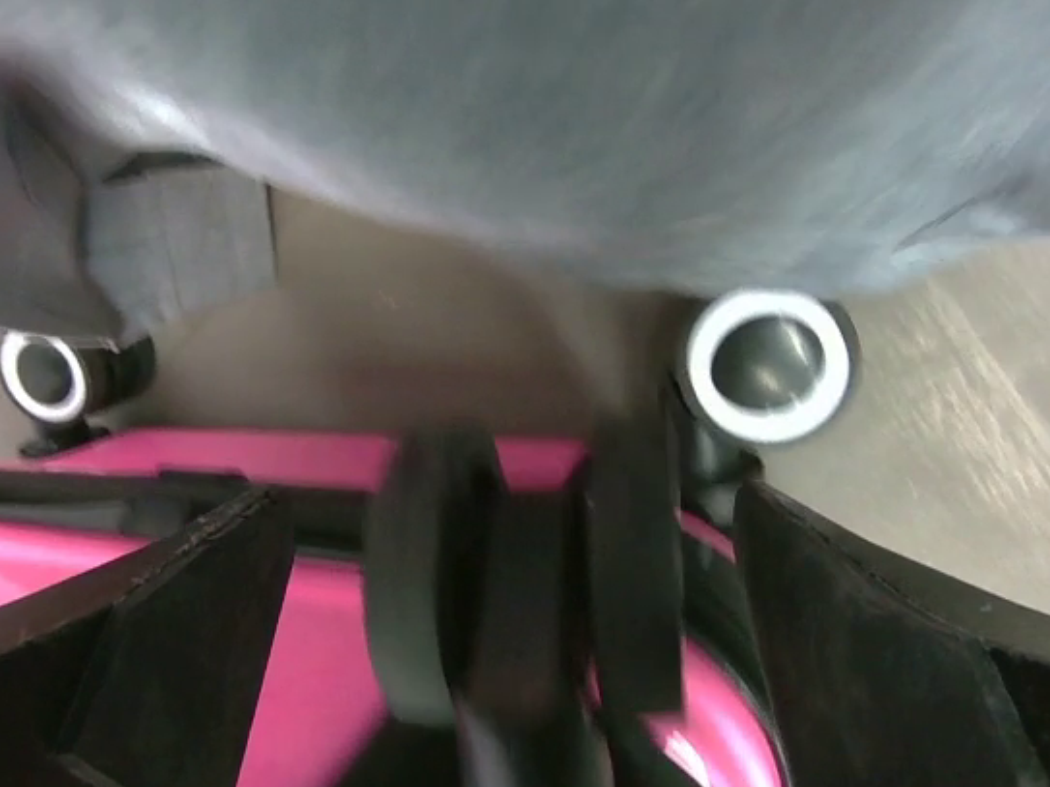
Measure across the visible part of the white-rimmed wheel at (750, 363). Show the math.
True size ~ 5.1 cm
Edges: (684, 347), (851, 388)
Size in pixels = sqrt((851 - 684)**2 + (388 - 347)**2) = 172 px
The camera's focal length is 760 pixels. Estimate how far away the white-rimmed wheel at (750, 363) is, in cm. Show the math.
Depth = focal length * true size / size in pixels = 760 * 5.1 / 172 = 22.5 cm
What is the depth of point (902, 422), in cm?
26.1
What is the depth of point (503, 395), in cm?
31.8
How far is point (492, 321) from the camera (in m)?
0.310
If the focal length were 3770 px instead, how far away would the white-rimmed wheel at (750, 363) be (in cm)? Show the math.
Depth = focal length * true size / size in pixels = 3770 * 5.1 / 172 = 111.8 cm
